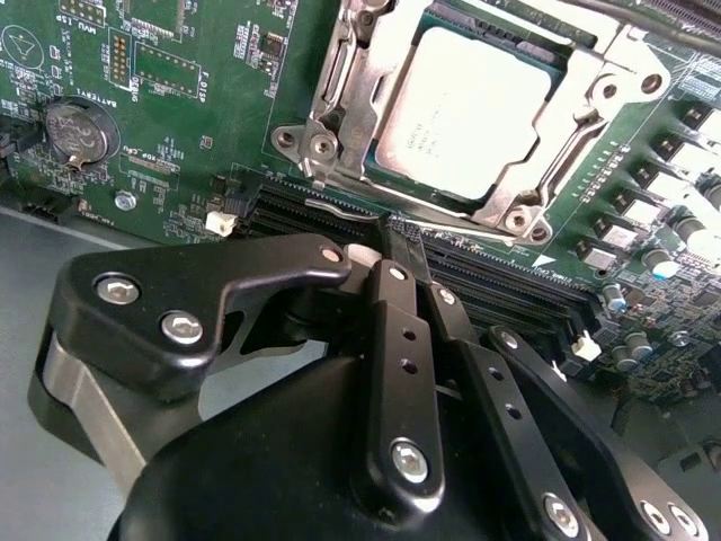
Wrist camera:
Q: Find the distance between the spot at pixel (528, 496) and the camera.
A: 2.7 inches
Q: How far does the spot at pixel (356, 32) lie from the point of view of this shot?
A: 4.8 inches
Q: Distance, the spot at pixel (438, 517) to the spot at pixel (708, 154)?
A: 5.2 inches
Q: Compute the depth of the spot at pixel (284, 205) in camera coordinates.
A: 6.3 inches
